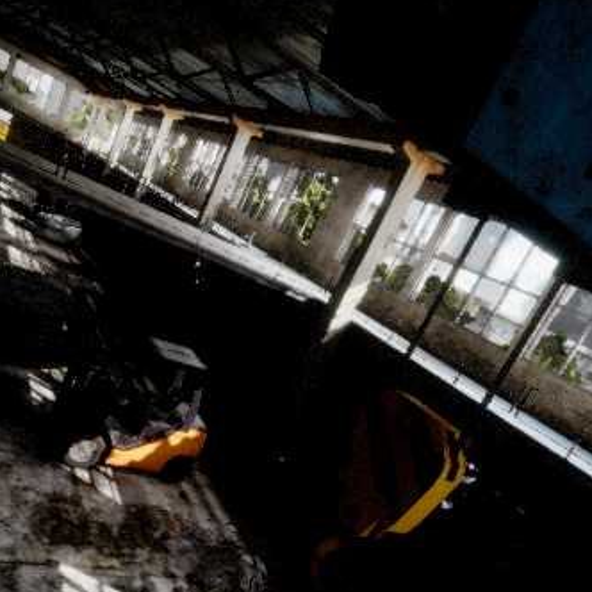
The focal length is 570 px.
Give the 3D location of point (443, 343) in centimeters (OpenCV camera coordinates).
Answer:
(363, 127, 1420)

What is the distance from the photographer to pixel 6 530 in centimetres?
719

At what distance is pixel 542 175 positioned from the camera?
1615mm

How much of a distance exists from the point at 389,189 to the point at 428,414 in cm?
1127

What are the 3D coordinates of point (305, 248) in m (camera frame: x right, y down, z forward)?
(0.34, -1.48, 20.97)

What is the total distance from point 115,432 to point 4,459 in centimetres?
182

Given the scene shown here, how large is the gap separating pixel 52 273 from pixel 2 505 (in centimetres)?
1535

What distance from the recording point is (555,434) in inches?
419

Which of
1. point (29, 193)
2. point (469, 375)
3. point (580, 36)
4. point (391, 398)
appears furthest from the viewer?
point (29, 193)

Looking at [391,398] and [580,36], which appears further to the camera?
[391,398]

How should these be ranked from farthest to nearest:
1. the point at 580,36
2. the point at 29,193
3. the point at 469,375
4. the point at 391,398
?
the point at 29,193 → the point at 469,375 → the point at 391,398 → the point at 580,36

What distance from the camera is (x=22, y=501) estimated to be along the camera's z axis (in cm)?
793

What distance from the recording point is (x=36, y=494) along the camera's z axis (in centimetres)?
825

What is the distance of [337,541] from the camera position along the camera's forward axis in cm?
225

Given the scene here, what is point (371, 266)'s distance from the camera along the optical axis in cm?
1300

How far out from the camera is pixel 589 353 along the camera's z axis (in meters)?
56.9

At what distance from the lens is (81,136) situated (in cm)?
4902

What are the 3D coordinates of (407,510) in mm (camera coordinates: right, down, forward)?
(410, 792, 1988)

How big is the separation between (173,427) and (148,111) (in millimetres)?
39432

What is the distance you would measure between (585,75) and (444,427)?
1127mm

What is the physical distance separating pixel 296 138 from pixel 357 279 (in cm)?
1267
